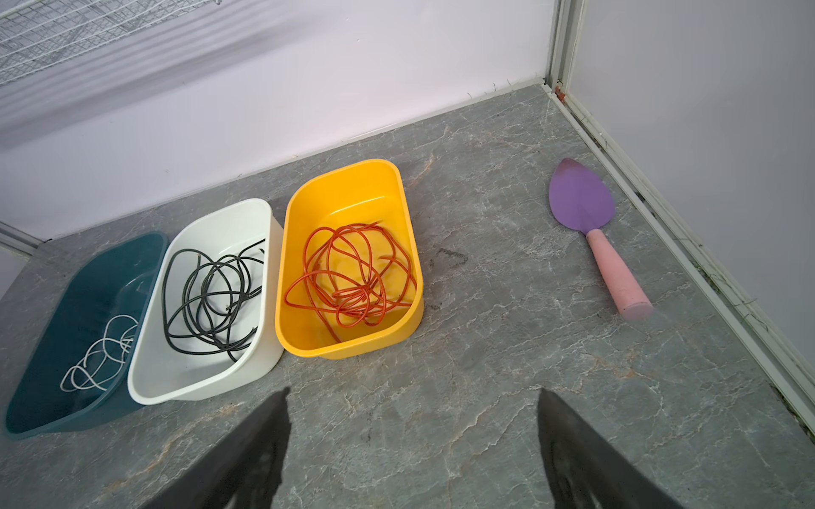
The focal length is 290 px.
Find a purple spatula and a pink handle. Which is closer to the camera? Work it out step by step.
Purple spatula: pixel (581, 202), depth: about 35.5 cm
Pink handle: pixel (629, 297), depth: about 26.2 cm
Depths: 26.2 < 35.5
Closer to the camera: pink handle
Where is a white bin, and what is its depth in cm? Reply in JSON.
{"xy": [168, 373], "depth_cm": 33.9}
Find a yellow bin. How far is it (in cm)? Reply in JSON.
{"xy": [358, 193], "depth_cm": 43.7}
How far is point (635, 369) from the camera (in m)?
0.26
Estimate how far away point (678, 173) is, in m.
0.35
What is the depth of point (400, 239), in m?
0.40
